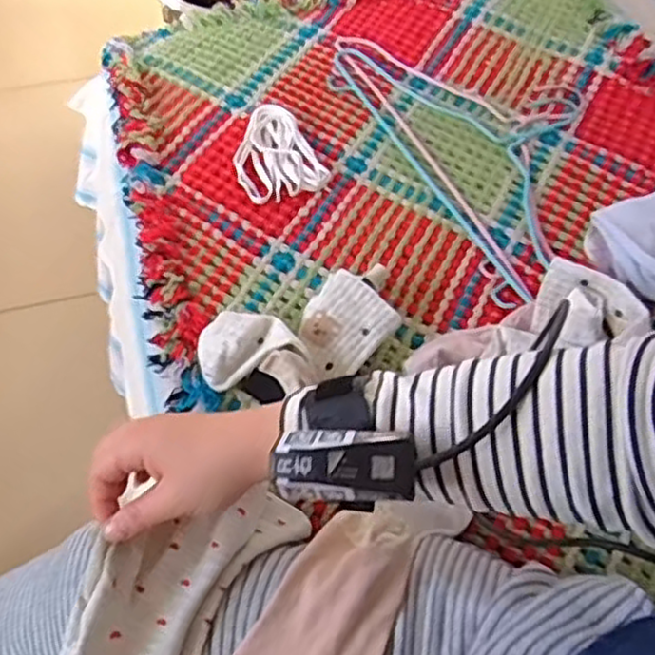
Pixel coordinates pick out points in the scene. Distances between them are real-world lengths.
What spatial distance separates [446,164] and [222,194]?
24.0 centimetres

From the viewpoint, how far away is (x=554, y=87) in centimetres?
85.7

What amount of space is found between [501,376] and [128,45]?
2.254 ft

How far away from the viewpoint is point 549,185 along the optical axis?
0.776 meters

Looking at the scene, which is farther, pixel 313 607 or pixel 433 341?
pixel 433 341

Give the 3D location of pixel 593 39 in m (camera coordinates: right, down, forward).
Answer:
(0.322, -0.353, 0.912)

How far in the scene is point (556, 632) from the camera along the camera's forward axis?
40.0 cm

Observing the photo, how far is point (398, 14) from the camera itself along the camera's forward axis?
0.931 m

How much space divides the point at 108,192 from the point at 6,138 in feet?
2.221

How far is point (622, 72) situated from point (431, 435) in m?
0.674

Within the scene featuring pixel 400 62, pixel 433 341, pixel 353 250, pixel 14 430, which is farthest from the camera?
pixel 14 430

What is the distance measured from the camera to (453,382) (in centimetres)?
40.1

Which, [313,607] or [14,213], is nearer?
[313,607]

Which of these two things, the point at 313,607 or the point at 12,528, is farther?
the point at 12,528

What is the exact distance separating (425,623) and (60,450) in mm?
701

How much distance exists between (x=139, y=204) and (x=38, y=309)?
474 millimetres

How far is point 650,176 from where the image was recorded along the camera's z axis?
78.8cm

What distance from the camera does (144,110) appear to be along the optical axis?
30.77 inches

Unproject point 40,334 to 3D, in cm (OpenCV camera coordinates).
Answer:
(-44.1, 1.0, 107.4)

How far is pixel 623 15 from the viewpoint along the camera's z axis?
0.936 m

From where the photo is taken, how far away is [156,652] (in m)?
0.433

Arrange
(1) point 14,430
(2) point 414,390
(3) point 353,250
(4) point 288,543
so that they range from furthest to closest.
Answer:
(1) point 14,430 → (3) point 353,250 → (4) point 288,543 → (2) point 414,390

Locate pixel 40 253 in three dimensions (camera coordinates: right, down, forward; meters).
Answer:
(-0.470, -0.122, 1.142)
